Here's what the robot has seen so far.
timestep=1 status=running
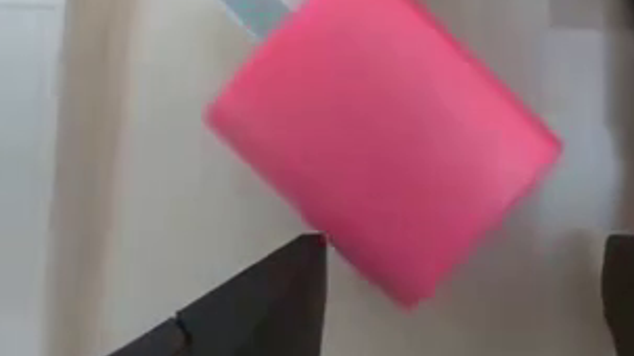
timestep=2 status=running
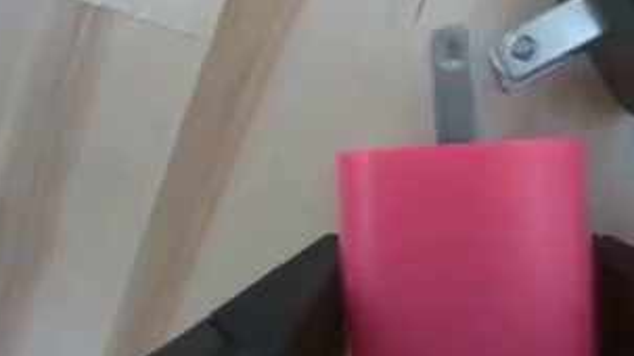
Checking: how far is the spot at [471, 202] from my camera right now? Around 8.6 cm
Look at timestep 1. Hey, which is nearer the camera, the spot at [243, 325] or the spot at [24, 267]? The spot at [243, 325]
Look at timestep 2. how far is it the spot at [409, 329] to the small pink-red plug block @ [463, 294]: Around 0.8 cm
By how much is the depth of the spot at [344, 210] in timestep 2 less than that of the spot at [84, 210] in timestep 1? 3.7 cm
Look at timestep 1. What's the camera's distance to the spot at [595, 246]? Around 11.6 cm
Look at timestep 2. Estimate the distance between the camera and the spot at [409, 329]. Around 8.8 cm
